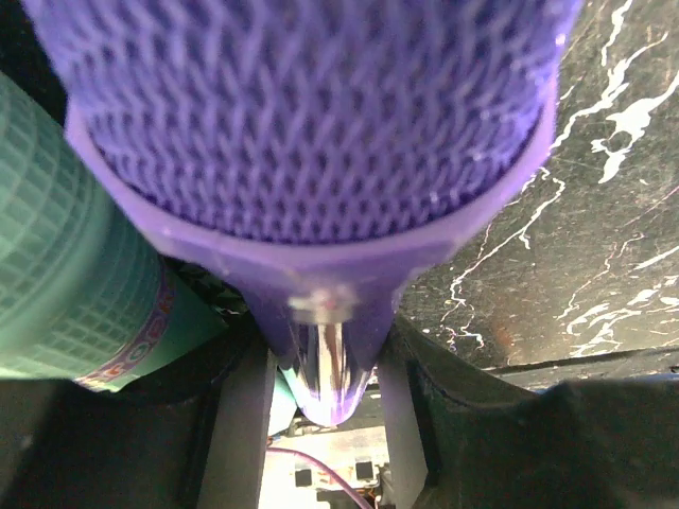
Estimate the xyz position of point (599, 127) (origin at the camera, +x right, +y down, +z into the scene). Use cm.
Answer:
(6.0, -2.9, 9.2)

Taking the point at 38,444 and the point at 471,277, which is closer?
the point at 38,444

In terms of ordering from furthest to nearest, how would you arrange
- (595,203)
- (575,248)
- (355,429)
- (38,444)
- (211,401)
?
(355,429) > (575,248) > (595,203) > (211,401) > (38,444)

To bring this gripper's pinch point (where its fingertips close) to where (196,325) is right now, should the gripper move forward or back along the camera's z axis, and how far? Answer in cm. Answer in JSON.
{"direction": "back", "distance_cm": 3.4}

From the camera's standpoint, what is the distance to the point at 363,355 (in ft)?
0.369

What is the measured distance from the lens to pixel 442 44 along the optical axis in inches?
1.54

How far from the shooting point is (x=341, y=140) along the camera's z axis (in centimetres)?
4.4

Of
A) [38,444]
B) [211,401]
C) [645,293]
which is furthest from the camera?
[645,293]

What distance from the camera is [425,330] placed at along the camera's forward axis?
0.189 metres

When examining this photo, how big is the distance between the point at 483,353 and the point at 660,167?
0.145 metres

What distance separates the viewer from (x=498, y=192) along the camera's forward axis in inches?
2.10

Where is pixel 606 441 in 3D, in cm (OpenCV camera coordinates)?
(2.1, 1.4, 3.1)

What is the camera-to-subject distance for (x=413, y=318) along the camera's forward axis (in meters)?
0.177

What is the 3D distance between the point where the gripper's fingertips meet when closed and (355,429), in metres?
0.291

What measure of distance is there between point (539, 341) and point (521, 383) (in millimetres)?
103

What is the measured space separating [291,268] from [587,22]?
67mm

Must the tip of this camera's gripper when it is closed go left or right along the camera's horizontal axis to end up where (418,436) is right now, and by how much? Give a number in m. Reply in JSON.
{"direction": "right", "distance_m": 0.017}

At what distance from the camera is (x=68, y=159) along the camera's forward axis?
0.070 metres

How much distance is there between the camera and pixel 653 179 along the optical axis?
109mm

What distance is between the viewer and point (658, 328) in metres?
0.218

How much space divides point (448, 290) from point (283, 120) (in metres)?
0.125

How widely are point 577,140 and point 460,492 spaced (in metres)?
0.080

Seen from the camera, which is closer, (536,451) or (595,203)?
(536,451)

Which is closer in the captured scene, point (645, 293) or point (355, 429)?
point (645, 293)

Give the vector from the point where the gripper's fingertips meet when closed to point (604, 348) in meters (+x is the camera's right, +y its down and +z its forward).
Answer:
(0.162, 0.035, 0.092)

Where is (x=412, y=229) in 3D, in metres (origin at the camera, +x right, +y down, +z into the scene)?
(0.010, -0.004, 0.053)
